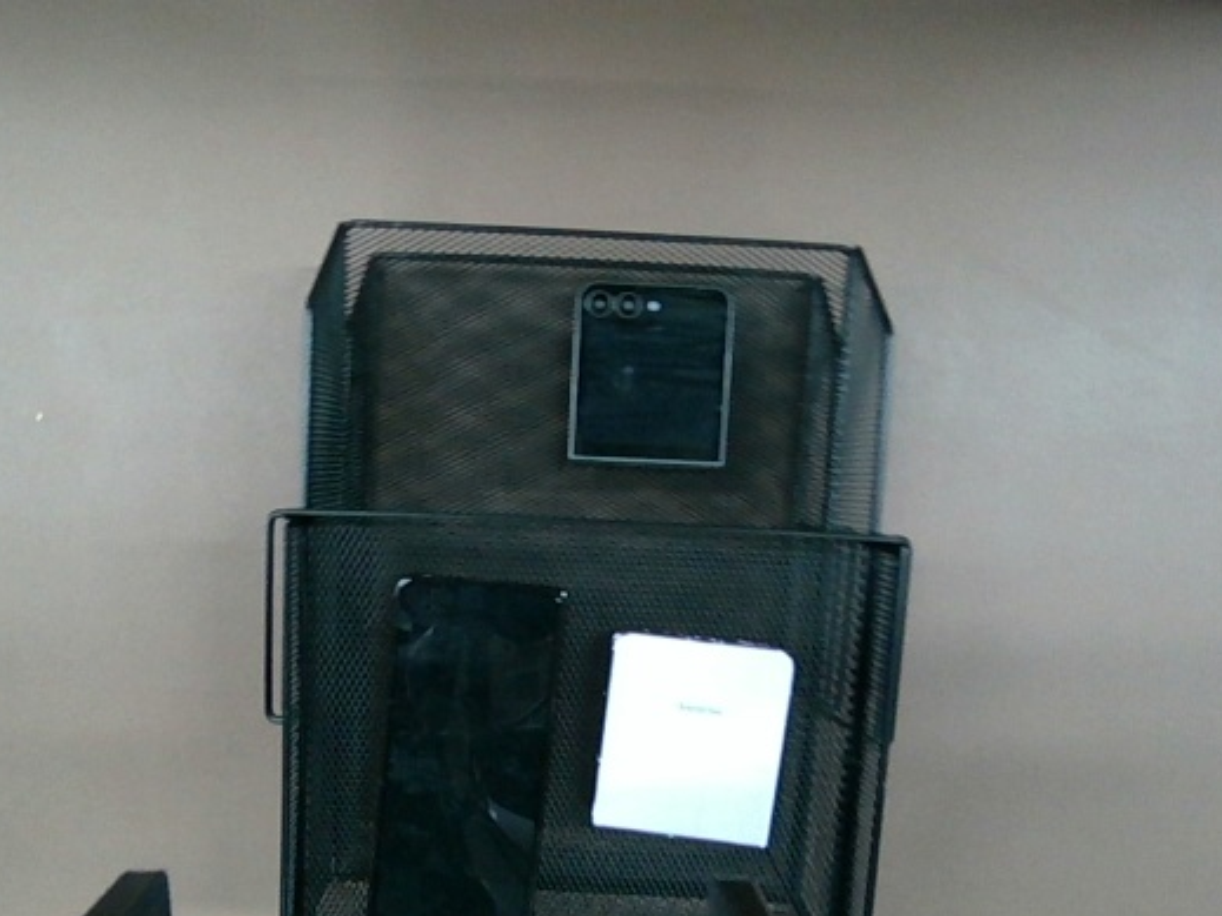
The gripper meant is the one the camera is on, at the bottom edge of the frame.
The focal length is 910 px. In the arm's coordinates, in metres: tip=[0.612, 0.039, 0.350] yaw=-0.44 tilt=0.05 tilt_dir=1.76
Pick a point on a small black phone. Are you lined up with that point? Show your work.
Small black phone: pixel (472, 641)
Where the gripper would land: (493, 672)
Gap right in the picture: about -0.010 m
Gap up in the picture: about 0.013 m
Picture right, in the arm's axes = (cos(yaw), sin(yaw)) = (cos(-0.44), sin(-0.44)) = (0.905, -0.426)
Picture up, in the arm's axes = (-sin(yaw), cos(yaw)) = (0.426, 0.905)
Move = gap right * picture right + gap up * picture up = -0.010 * (0.905, -0.426) + 0.013 * (0.426, 0.905) = (-0.004, 0.016) m
Goal = tip + move = (0.612, 0.039) + (-0.004, 0.016) = (0.608, 0.055) m
Length of the move = sqrt((-0.004)^2 + 0.016^2) = 0.016 m
Lined up (within 0.02 m)? 0.016 < 0.02, so yes
